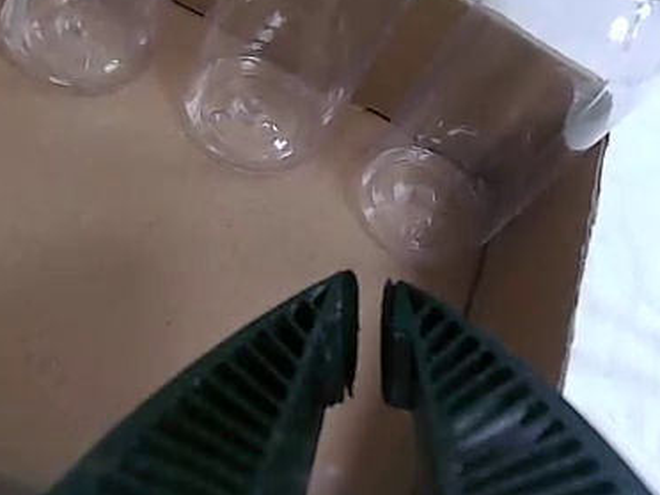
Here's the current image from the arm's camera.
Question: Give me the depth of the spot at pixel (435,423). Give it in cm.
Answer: 10.3 cm

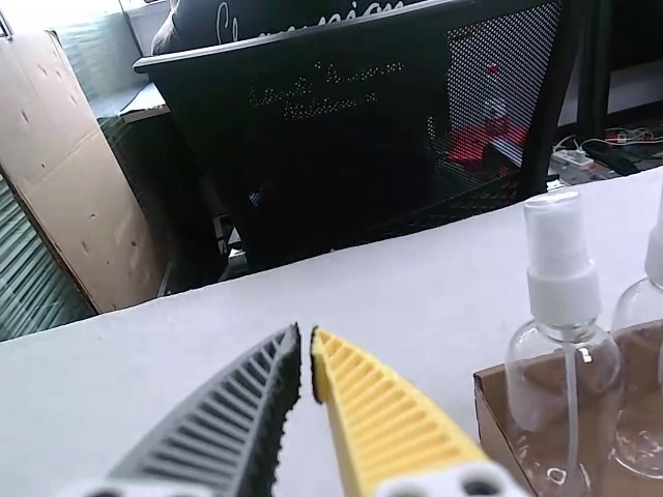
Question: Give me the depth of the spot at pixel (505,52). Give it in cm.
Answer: 49.6 cm

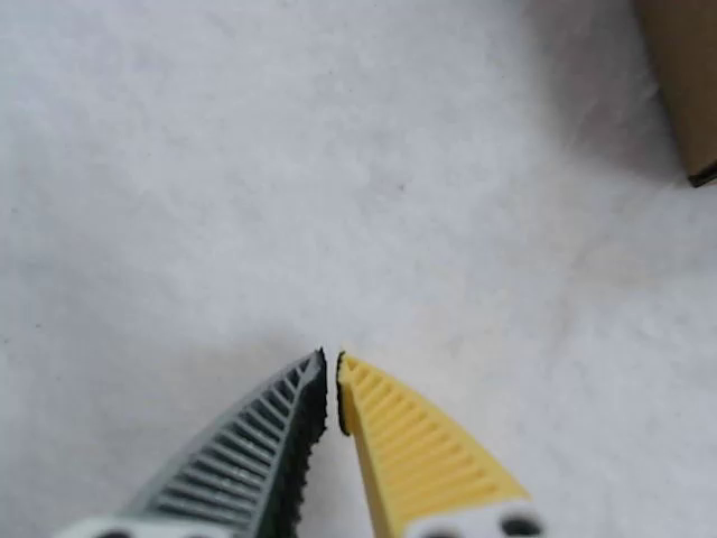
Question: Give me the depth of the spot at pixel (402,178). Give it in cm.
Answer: 16.4 cm

